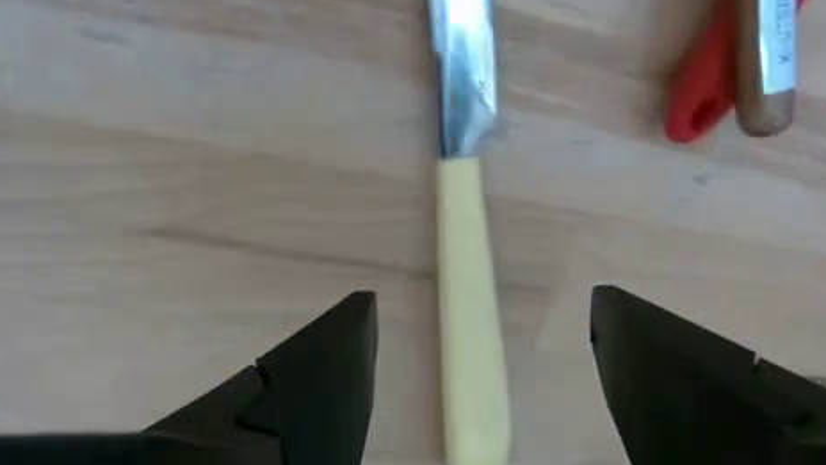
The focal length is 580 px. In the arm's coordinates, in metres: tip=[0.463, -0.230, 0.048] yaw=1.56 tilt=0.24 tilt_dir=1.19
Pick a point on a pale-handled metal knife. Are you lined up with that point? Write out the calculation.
Pale-handled metal knife: at (463, 225)
Spot straight below the gripper: (424, 204)
Gap right in the image ≈ 0.010 m
Gap up in the image ≈ -0.007 m
Image right, in the arm's axes = (cos(yaw), sin(yaw)) = (cos(1.56), sin(1.56)) = (0.011, 1.000)
Image up, in the arm's axes = (-sin(yaw), cos(yaw)) = (-1.000, 0.011)
Move = gap right × image right + gap up × image up = 0.010 × (0.011, 1.000) + (-0.007) × (-1.000, 0.011) = (0.007, 0.010) m
Target = tip + move = (0.463, -0.230) + (0.007, 0.010) = (0.470, -0.220) m
Length of the move = √(0.007² + 0.010²) = 0.012 m
Lined up (within 0.02 m)? 0.012 < 0.02, so yes
